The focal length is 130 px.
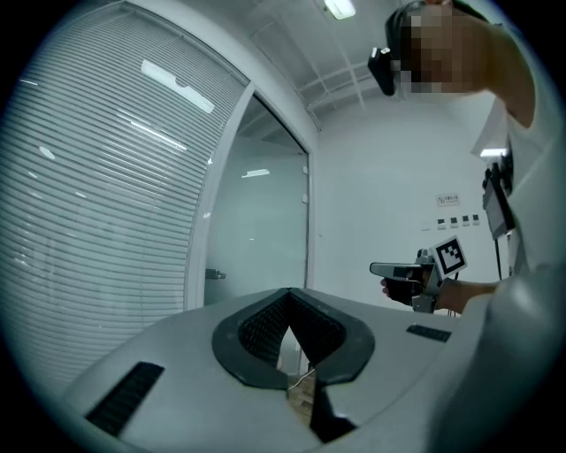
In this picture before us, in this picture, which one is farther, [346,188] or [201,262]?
[346,188]

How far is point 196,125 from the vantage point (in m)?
0.41

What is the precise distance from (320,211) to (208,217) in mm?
1166

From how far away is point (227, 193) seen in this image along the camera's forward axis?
1.896ft

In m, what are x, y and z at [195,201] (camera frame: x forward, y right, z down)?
(0.425, -0.318, -0.087)

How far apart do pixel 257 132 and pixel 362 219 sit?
1.13m

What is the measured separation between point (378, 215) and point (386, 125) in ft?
3.83

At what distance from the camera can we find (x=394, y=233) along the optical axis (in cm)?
96.4

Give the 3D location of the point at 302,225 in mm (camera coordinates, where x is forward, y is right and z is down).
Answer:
(1116, 147, -2)

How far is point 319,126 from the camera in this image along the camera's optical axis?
5.408 ft

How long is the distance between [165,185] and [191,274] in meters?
0.31

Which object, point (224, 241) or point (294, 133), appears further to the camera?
point (294, 133)

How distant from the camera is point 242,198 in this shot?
650mm

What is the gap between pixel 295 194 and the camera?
1.08m

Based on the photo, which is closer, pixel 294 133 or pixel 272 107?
pixel 272 107

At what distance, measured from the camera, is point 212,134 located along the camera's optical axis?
468mm

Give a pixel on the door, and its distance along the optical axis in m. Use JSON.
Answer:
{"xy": [261, 239], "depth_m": 0.738}

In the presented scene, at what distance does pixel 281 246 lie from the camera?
2.876ft
